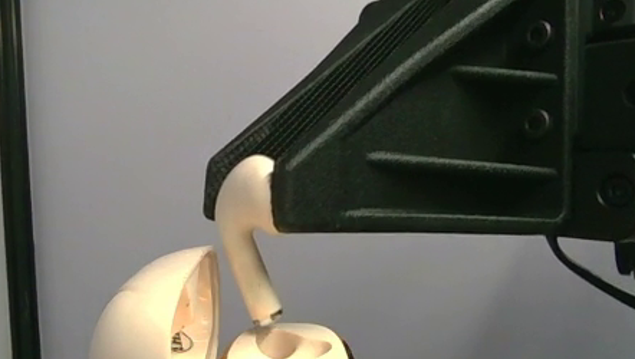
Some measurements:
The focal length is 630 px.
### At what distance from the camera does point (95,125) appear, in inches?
32.9 in

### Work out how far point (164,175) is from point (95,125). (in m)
0.125 m

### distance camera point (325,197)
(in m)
0.116 m

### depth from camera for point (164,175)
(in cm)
81.3 cm

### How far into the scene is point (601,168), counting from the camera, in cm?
14.7 cm

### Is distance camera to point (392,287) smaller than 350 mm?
no

